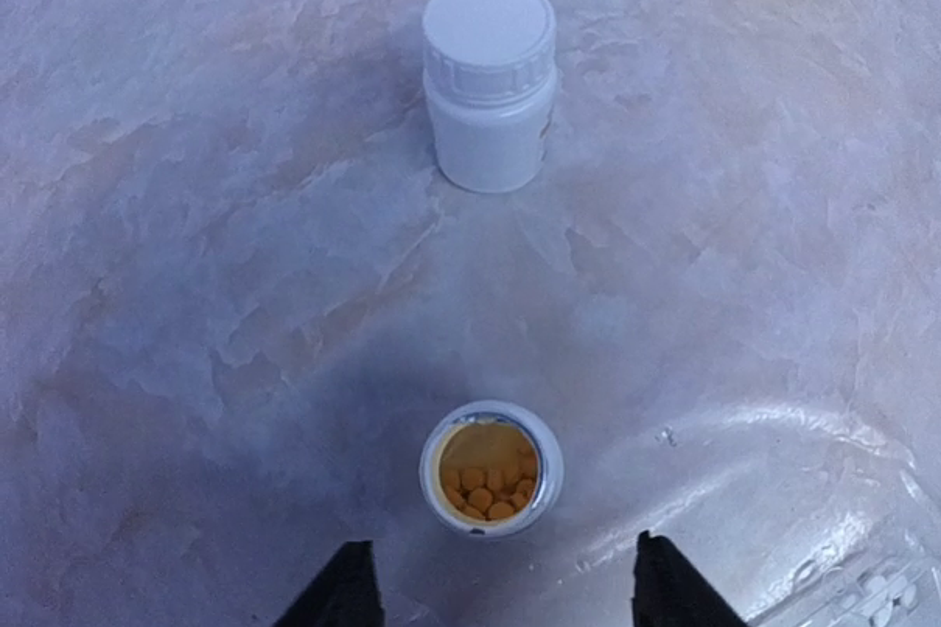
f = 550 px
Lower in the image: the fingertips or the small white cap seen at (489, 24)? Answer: The fingertips
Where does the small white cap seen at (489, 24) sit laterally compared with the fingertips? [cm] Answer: 0.3 centimeters left
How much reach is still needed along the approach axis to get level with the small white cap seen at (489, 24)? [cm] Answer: Approx. 5.8 centimeters
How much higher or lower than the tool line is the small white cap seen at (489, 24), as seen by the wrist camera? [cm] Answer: 9.1 centimeters up
